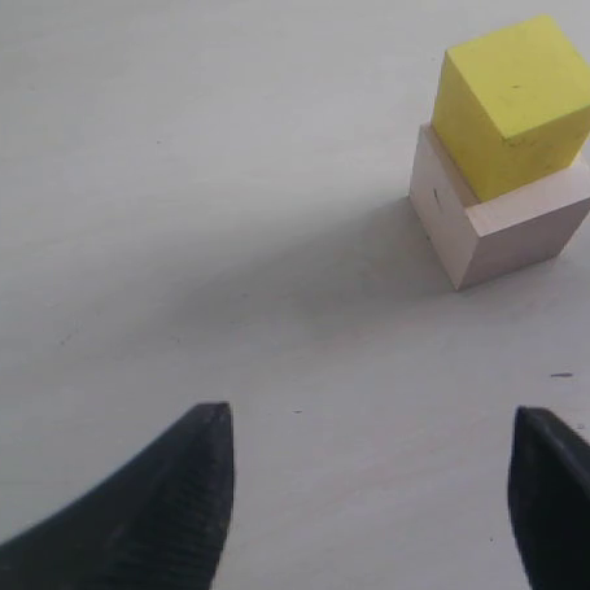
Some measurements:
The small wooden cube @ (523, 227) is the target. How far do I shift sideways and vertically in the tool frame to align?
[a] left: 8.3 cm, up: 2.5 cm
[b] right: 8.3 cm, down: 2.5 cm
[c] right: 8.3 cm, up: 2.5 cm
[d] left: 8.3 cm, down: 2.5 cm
[b] right: 8.3 cm, down: 2.5 cm
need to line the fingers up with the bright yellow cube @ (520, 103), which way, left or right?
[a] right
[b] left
[a] right
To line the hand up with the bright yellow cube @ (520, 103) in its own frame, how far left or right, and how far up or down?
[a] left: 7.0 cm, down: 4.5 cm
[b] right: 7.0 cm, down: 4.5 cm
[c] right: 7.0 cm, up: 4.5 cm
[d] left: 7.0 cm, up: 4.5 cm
[c] right: 7.0 cm, up: 4.5 cm
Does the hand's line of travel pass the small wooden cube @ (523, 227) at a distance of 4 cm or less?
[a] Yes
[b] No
[b] No
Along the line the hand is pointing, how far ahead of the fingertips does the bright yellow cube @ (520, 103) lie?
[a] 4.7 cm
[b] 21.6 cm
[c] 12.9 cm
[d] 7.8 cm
[b] 21.6 cm
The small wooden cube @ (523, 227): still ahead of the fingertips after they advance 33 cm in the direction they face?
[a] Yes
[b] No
[b] No
